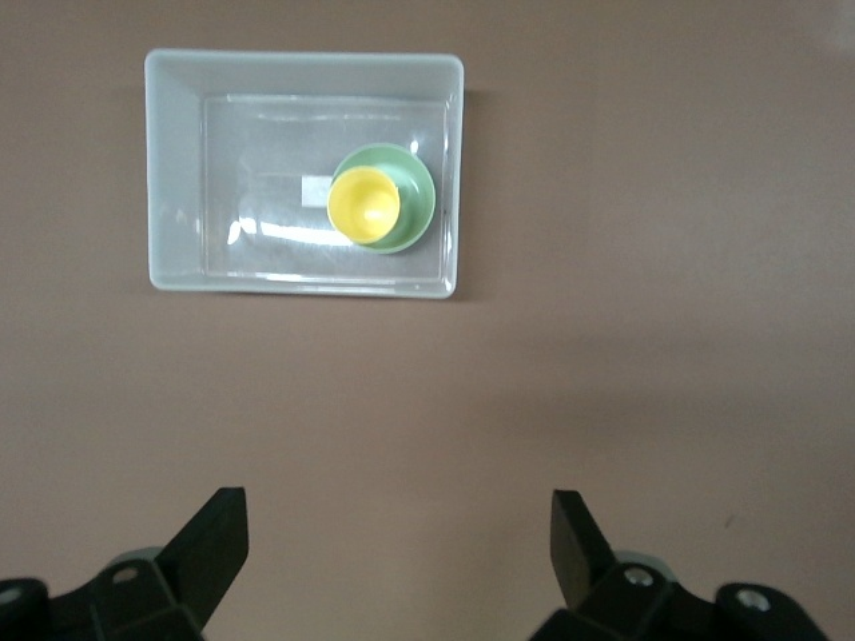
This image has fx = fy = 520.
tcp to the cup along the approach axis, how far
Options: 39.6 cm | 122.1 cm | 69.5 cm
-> 39.6 cm
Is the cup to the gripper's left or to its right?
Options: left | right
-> left
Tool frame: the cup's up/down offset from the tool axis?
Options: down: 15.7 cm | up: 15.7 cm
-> up: 15.7 cm
